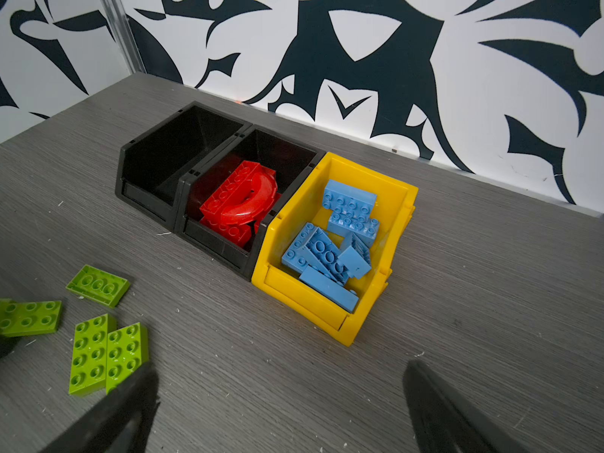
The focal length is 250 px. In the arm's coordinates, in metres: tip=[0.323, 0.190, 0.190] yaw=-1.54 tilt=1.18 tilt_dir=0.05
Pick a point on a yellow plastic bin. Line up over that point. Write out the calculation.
Yellow plastic bin: pixel (275, 279)
Spot straight below the gripper: (288, 425)
Error right in the picture ≈ -0.011 m
Error up in the picture ≈ 0.115 m
Picture right, in the arm's axes = (cos(yaw), sin(yaw)) = (cos(-1.54), sin(-1.54)) = (0.031, -1.000)
Picture up, in the arm's axes = (-sin(yaw), cos(yaw)) = (1.000, 0.031)
Move = error right × picture right + error up × picture up = -0.011 × (0.031, -1.000) + 0.115 × (1.000, 0.031) = (0.115, 0.015) m
Target = tip + move = (0.323, 0.190) + (0.115, 0.015) = (0.438, 0.205) m
Distance to move = √(0.115² + 0.015²) = 0.116 m
Lined up already (within 0.02 m)? 0.116 ≥ 0.02, so no
